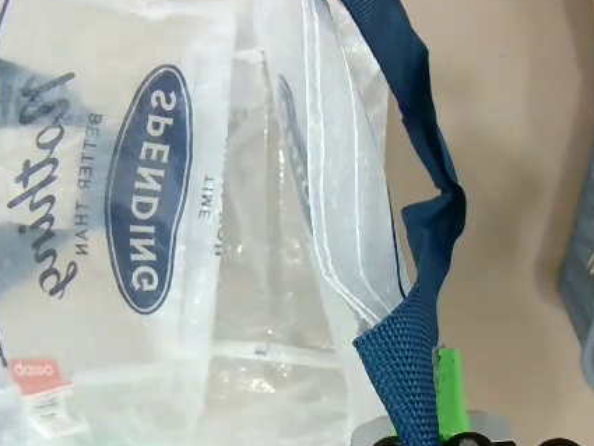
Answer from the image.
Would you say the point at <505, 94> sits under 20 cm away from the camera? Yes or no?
No.

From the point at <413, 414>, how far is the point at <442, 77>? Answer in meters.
0.295 m.

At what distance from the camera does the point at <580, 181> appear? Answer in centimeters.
31.4 cm.

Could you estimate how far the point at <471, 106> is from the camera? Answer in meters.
0.337 m.

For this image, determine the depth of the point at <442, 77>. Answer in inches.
13.5 in.

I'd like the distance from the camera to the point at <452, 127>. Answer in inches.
13.5 in.

